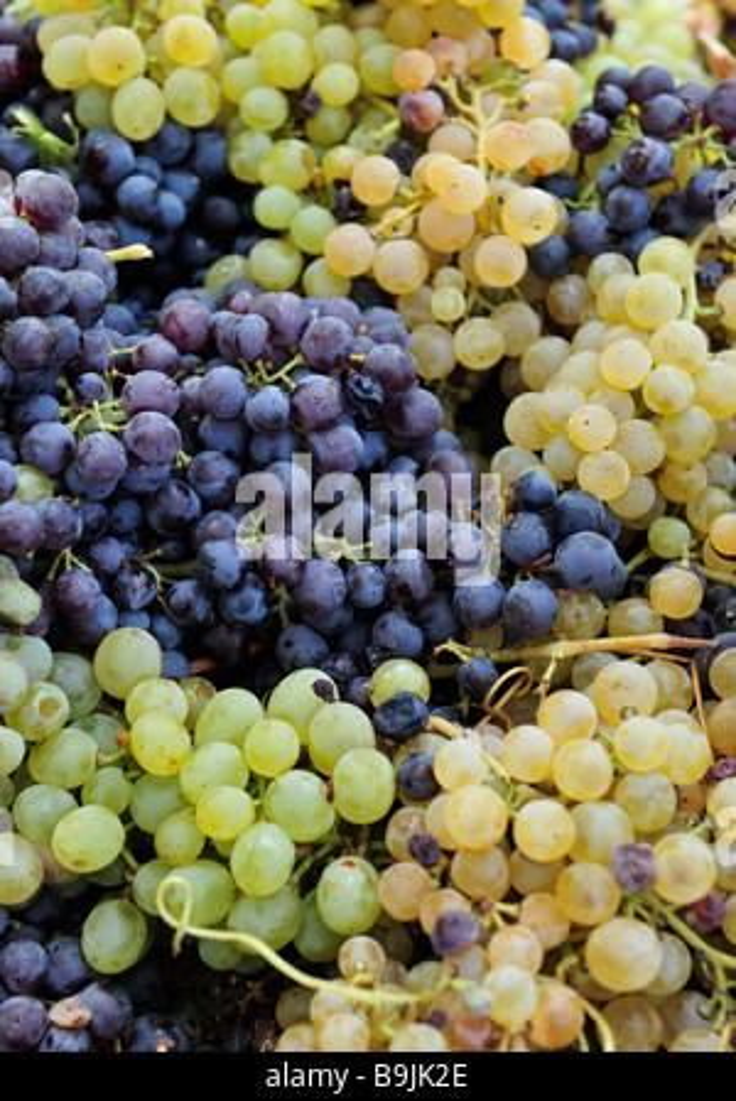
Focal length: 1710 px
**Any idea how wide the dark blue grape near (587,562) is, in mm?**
approx. 17 mm

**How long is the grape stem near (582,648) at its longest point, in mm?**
approx. 74 mm

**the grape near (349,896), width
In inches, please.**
approx. 0.6 in

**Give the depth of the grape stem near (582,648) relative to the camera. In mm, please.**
approx. 457 mm

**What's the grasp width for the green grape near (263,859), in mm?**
approx. 18 mm

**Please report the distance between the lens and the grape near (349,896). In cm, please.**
approx. 41.6 cm

